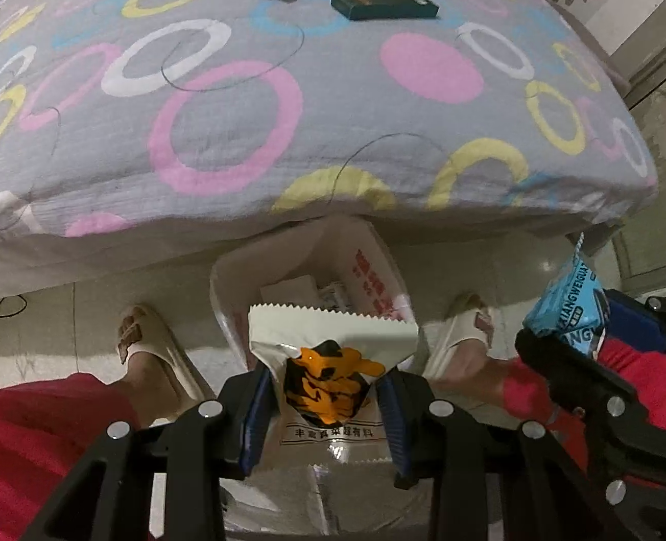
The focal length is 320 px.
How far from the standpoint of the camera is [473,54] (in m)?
0.24

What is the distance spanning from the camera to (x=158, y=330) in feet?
1.72

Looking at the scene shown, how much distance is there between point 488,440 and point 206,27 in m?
0.33

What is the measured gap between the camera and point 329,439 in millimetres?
106

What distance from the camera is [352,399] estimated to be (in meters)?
0.10

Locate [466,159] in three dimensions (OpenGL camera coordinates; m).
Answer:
(0.101, 0.083, -0.212)

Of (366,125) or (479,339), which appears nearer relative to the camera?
(366,125)

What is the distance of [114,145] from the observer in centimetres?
16.0

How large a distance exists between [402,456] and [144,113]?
237 mm

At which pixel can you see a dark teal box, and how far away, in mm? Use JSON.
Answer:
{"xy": [384, 5], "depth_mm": 224}

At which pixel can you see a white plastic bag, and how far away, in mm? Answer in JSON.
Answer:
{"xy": [370, 280], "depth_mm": 475}

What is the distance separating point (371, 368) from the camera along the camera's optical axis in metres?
0.10

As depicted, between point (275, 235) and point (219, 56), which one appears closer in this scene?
point (219, 56)

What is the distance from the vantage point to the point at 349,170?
0.20 m

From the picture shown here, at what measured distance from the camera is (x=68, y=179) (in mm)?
152

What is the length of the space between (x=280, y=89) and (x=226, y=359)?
508mm

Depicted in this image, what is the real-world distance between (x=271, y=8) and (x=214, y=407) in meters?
0.32

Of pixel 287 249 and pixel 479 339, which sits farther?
pixel 479 339

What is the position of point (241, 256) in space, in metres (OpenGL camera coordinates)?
(-0.118, 0.019, -0.396)

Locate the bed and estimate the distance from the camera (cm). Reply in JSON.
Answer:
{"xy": [278, 96], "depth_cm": 18.7}
